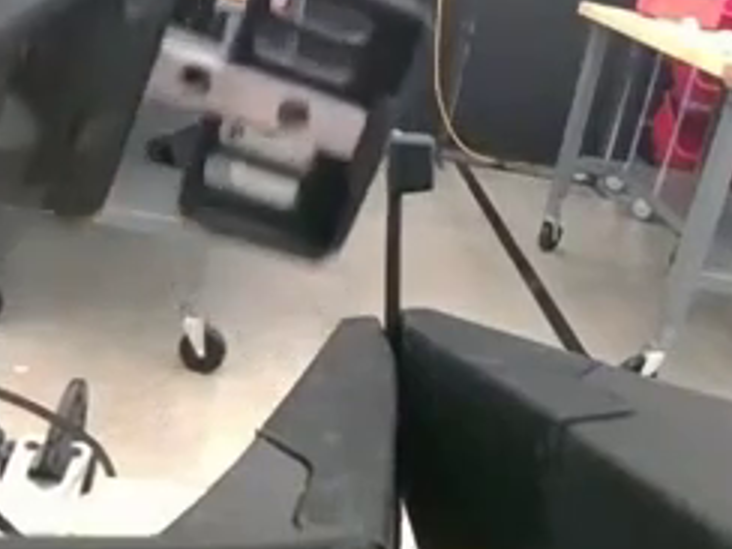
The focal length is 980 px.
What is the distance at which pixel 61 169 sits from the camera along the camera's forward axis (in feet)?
0.539

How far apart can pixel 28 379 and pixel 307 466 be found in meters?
2.339

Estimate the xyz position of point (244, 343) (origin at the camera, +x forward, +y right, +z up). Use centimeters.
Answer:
(263.7, -33.3, -18.2)

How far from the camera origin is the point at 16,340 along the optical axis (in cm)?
239.3

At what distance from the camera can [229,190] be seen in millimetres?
198

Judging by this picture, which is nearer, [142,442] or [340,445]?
[340,445]

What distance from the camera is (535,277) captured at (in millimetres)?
3509

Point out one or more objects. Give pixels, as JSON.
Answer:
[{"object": "thin dark ziptie", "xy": [391, 295]}]

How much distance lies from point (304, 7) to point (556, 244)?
376.0cm

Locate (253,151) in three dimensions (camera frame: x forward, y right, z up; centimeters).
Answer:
(19.6, -2.3, 2.5)

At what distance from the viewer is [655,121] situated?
13.534 feet

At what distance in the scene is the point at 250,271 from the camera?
3.061m

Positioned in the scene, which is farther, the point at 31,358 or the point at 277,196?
the point at 31,358

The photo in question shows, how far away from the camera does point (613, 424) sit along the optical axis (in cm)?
6.8

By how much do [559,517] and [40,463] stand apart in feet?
2.024

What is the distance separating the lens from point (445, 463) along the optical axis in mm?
88

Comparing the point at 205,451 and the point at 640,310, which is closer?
the point at 205,451

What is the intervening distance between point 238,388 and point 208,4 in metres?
2.285
